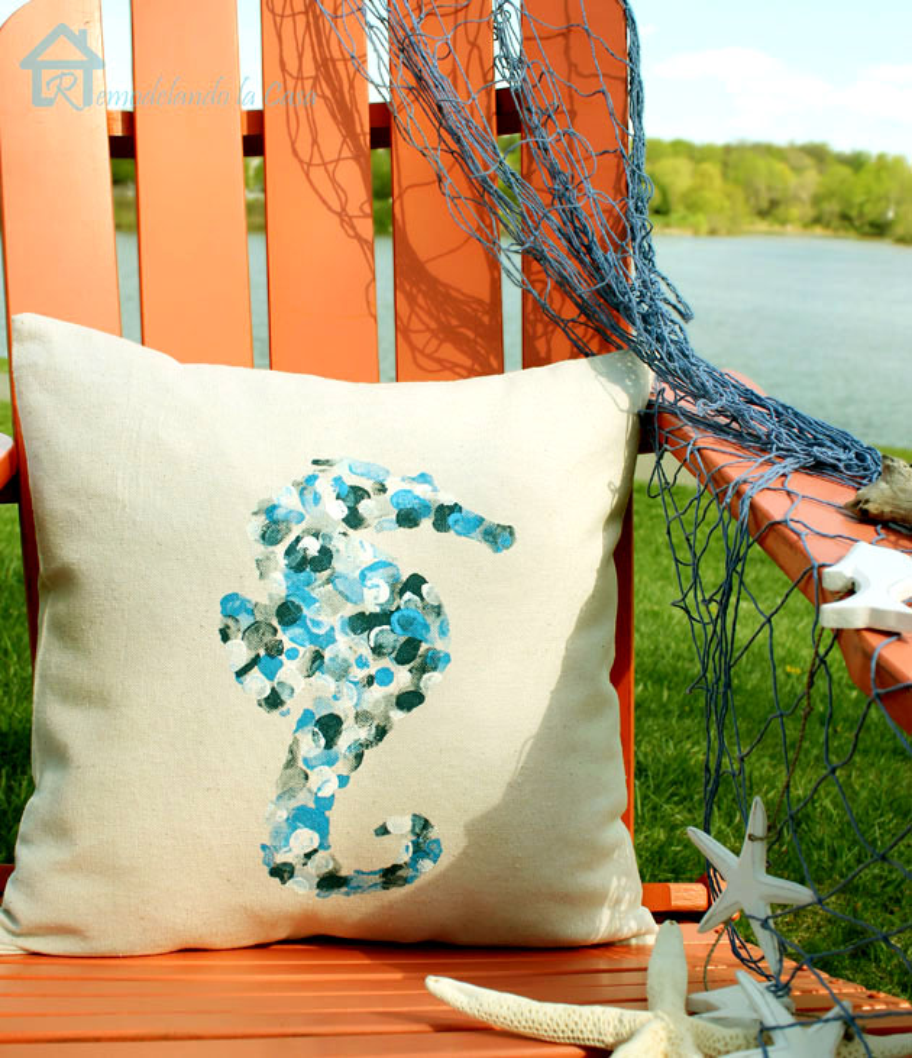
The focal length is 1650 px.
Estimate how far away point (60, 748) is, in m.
1.061
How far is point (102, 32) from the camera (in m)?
1.307
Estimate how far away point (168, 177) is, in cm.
132.0
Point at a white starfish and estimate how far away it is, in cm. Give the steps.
Pixel: (749, 885)
Opposite edges: (754, 798), (778, 976)
Size in pixels = √((778 − 754)² + (976 − 798)²) = 180 px
Real size ≈ 10.5 cm
Distance = focal length × real size ÷ size in pixels = 1650 × 10.5 ÷ 180 = 96.2 cm
